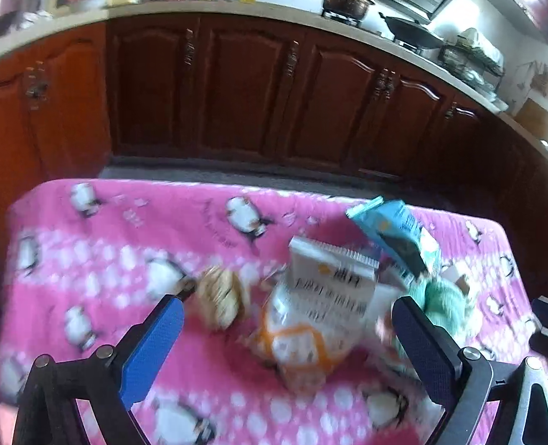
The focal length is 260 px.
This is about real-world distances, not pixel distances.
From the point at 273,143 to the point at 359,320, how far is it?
3.445ft

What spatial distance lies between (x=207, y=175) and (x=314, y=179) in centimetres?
53.1

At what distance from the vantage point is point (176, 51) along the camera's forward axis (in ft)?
2.554

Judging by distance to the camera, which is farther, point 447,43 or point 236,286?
point 447,43

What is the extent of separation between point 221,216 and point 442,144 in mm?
1411

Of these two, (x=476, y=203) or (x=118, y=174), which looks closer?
(x=118, y=174)

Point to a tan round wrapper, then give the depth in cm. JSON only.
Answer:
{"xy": [223, 298], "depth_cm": 20.8}

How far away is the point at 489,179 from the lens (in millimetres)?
1090

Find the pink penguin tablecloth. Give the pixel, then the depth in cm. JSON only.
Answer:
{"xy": [95, 250], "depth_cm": 22.7}

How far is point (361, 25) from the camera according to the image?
969 mm

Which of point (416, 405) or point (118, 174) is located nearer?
point (416, 405)

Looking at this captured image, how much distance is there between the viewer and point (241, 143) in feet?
3.685

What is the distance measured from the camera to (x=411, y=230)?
0.239m

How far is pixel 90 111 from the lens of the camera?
75.0 cm

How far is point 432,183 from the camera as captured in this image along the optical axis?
1399 millimetres

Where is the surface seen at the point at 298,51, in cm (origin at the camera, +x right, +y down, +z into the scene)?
(8.3, -66.1, 83.3)

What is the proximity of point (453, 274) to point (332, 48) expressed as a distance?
931 mm

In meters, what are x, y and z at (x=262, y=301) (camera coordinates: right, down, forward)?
(-0.013, 0.080, 0.253)

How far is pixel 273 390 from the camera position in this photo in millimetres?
192

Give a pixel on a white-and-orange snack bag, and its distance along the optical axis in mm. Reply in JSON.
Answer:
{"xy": [308, 333], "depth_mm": 193}
